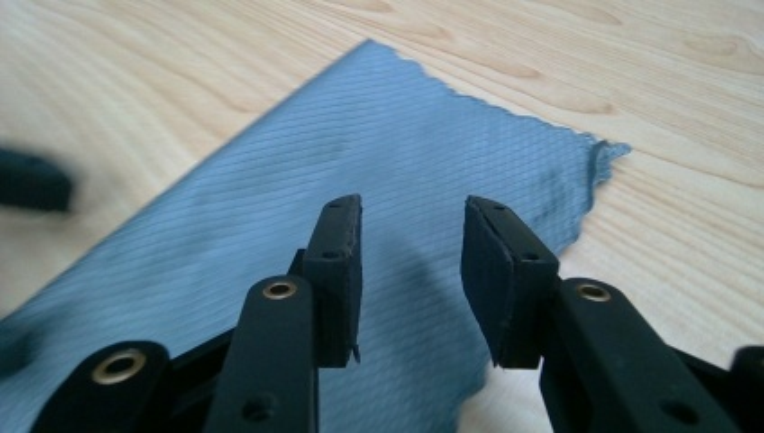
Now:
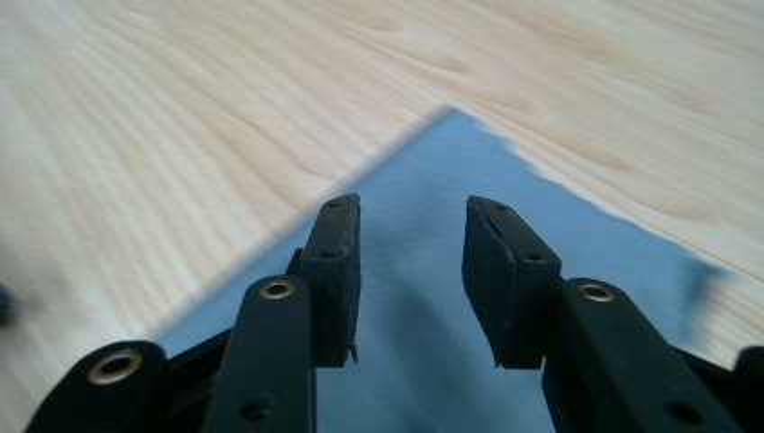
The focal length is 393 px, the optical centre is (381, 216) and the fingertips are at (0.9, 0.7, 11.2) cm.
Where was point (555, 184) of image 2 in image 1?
[471, 98]
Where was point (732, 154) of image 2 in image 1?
[637, 55]
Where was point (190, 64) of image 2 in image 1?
[127, 31]
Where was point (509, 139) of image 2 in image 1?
[426, 62]
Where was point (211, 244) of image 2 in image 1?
[148, 177]
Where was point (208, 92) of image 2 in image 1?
[144, 54]
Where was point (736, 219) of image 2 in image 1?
[635, 108]
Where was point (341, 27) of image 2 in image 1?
out of view
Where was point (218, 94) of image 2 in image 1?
[154, 54]
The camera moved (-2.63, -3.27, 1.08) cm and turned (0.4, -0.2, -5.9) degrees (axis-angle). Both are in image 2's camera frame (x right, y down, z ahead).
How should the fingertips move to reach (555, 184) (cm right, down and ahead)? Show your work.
In image 1: (471, 98)
Lens distortion: small
Without the rotation = (471, 98) rotated by (-0.4, 0.2, 5.9) degrees = (484, 111)
Disparity in y = 111 − 184 = -73 px
Pixels from centre = 111 − 216 = -105 px
Depth = (focal length × move down − pixels from centre × move ahead) ÷ disparity = (393 × (-3.27) − (-105) × 1.08) ÷ (-73) = (-1285.11 − (-113.4)) ÷ (-73) = -1171.71 ÷ (-73) = 16.1 cm
Right of the camera = (x − centre x) × depth ÷ focal length = (555 − 381) × 16.1 ÷ 393 = 7.1 cm
Down from the camera = (y − centre y) × depth ÷ focal length = (184 − 216) × 16.1 ÷ 393 = -1.3 cm
From the fingertips = (right, down, depth) − fingertips = (7.1, -1.3, 16.1) − (0.9, 0.7, 11.2) = (6.2, -2.0, 4.9) cm
Would the fingertips close on that exact spot? no
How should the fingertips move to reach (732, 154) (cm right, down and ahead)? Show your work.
In image 1: (637, 55)
Lens distortion: small
Without the rotation = (637, 55) rotated by (-0.4, 0.2, 5.9) degrees = (653, 85)
Disparity in x = 653 − 732 = -79 px
Pixels from centre = 653 − 381 = 272 px
Depth = (focal length × move right − pixels from centre × move ahead) ÷ disparity = (393 × (-2.63) − 272 × 1.08) ÷ (-79) = (-1033.59 − 293.76) ÷ (-79) = -1327.35 ÷ (-79) = 16.8 cm
Right of the camera ≈ 15.2 cm
Down from the camera ≈ -2.7 cm
From the fingertips = (right, down, depth) − fingertips = (15.2, -2.7, 16.8) − (0.9, 0.7, 11.2) = (14.3, -3.4, 5.6) cm
Would the fingertips close on that exact spot? no
